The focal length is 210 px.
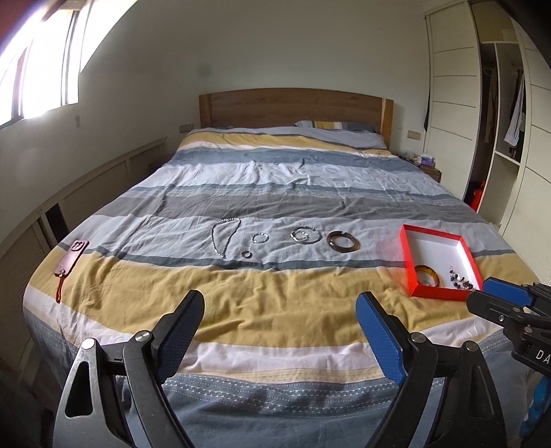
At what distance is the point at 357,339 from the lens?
286mm

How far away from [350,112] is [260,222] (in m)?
1.72

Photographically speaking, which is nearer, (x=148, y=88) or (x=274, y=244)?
(x=274, y=244)

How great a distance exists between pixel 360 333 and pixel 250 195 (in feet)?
1.80

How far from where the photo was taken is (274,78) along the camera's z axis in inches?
61.87

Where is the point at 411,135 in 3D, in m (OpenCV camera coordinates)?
(1.391, -1.063, 1.769)

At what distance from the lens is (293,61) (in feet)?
4.83

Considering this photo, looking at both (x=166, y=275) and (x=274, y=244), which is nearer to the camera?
(x=166, y=275)

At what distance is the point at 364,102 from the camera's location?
1.60 m

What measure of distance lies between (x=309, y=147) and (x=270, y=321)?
134.8 centimetres

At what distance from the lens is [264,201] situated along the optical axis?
66.8 cm

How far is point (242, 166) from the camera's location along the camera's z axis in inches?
39.97

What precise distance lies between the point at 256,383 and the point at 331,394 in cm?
9.7

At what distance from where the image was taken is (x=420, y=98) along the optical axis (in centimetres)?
152.1

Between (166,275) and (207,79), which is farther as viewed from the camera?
(207,79)

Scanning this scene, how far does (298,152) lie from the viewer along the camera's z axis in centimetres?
125.7

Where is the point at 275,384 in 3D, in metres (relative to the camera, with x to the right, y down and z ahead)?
(-0.006, 0.187, 0.218)

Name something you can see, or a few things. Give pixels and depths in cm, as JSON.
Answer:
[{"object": "bed", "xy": [276, 310], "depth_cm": 32.7}]
